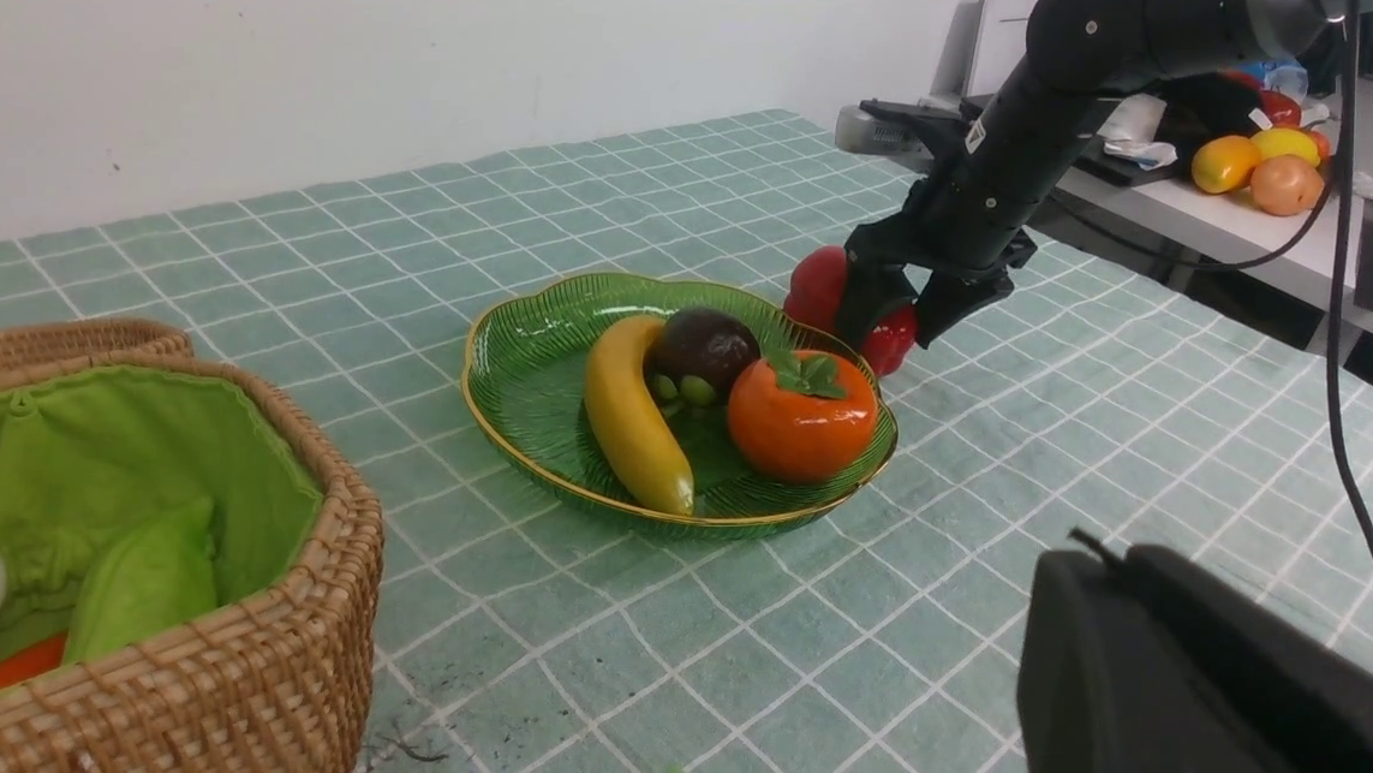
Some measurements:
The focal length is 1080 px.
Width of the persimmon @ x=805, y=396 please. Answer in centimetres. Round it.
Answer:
About 8 cm
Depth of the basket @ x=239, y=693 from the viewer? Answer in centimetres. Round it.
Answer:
About 31 cm
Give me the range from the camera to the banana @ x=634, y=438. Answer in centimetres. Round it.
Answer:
About 56 cm
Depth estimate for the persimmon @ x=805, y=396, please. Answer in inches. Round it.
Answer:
About 23 in
